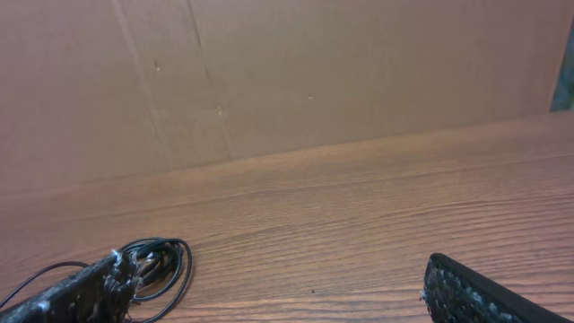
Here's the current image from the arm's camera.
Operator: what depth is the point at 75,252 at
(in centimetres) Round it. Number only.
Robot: 45
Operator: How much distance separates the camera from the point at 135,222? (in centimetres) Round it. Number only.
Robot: 49
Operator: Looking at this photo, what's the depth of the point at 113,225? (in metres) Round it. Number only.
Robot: 0.50
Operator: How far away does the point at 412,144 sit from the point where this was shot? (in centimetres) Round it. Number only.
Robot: 56
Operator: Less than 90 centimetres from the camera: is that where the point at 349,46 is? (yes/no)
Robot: Yes
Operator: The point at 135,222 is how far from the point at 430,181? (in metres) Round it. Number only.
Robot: 0.48
